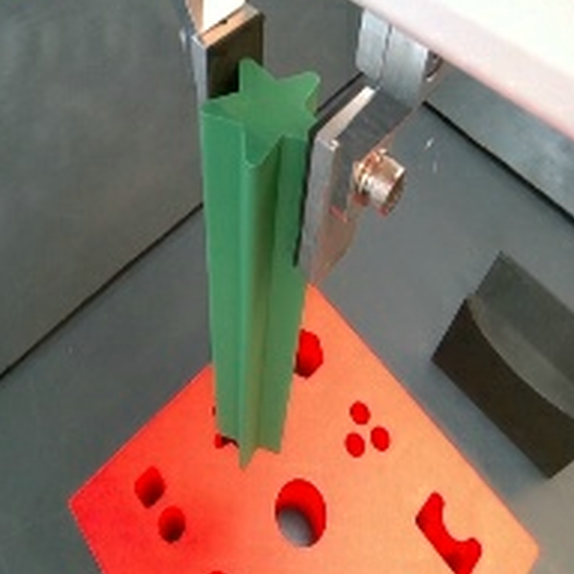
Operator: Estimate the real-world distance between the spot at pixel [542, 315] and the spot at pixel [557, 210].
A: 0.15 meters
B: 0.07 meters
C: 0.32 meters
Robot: A
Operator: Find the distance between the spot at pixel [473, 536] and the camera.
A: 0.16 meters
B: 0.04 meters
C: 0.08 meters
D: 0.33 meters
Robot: D
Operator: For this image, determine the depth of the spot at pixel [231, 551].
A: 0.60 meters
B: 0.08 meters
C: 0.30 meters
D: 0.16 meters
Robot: C
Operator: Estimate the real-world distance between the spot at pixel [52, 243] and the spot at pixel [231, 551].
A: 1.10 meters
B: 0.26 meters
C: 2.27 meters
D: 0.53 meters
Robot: B
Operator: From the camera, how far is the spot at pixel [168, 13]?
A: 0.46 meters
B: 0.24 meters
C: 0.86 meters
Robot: A
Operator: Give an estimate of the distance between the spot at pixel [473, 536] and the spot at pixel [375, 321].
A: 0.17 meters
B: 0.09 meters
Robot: A
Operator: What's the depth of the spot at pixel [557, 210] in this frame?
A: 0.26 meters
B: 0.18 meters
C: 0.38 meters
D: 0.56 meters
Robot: D
